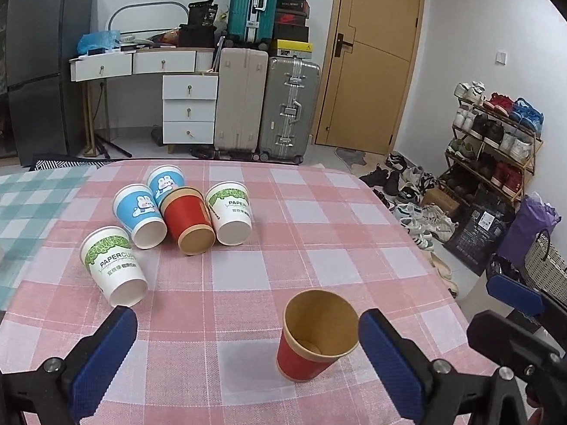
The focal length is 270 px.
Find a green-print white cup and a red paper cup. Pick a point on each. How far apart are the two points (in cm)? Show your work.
Green-print white cup: at (228, 199), depth ≈ 44.2 cm
Red paper cup: at (185, 212), depth ≈ 40.7 cm
Gap across the image ≈ 7.0 cm
Depth gap = 44.2 - 40.7 = 3.5 cm
Total distance = sqrt(gap across the image^2 + depth gap^2) = sqrt(7.0^2 + 3.5^2) = 7.8 cm
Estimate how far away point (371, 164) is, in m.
2.635
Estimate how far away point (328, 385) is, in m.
0.261
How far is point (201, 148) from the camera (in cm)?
205.8
